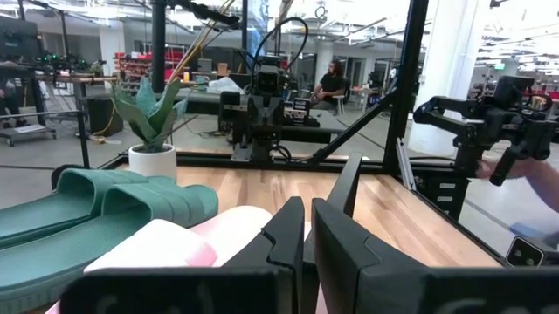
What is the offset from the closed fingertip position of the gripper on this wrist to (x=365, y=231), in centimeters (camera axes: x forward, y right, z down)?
(-3.4, 1.2, 0.0)

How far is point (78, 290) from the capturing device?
35 millimetres

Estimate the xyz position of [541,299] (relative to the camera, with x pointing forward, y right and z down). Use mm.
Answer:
(36, 33, 18)

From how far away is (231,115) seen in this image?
0.611 metres

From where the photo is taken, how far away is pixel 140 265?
8.58 inches

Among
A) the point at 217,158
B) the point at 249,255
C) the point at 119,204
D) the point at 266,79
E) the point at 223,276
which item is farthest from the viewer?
the point at 217,158

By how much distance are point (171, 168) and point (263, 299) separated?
659 mm

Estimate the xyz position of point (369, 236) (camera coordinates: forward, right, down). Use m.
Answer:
(0.071, 0.022, 0.020)

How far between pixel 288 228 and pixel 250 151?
755mm

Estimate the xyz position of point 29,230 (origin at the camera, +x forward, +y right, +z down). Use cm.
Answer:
(29.0, -26.2, 7.4)

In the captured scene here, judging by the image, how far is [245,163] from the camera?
29.73 inches

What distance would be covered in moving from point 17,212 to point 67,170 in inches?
2.72

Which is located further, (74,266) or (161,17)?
(161,17)

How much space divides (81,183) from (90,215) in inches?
2.86

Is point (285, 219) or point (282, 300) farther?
point (285, 219)

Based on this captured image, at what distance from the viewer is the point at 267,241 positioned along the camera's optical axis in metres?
0.069

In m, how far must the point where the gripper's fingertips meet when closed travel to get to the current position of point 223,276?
0.077

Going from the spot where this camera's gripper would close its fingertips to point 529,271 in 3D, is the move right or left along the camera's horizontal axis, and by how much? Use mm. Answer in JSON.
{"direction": "right", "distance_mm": 21}

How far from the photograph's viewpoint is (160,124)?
24.50 inches

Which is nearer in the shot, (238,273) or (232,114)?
(238,273)

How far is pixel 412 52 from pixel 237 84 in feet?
2.586

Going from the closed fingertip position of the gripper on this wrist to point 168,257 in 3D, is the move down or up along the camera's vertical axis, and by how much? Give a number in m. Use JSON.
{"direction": "down", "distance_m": 0.060}

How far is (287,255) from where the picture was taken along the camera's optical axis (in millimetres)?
62

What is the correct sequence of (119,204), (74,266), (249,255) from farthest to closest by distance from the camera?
(119,204)
(74,266)
(249,255)

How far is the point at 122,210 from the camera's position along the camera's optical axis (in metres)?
0.349

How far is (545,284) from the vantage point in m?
0.035

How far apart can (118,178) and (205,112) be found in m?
0.800
